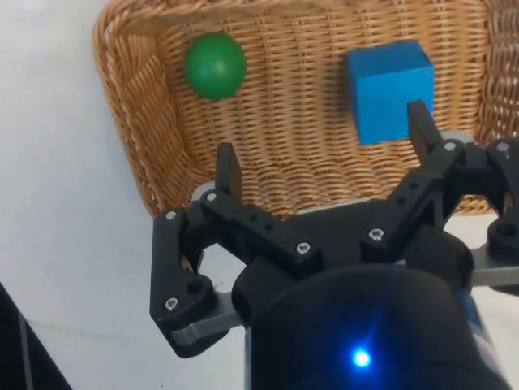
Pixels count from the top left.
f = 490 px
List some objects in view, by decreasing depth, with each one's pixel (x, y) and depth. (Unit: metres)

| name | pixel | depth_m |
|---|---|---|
| wicker basket | [291, 129] | 0.401 |
| green ball | [216, 63] | 0.332 |
| blue cube | [383, 79] | 0.323 |

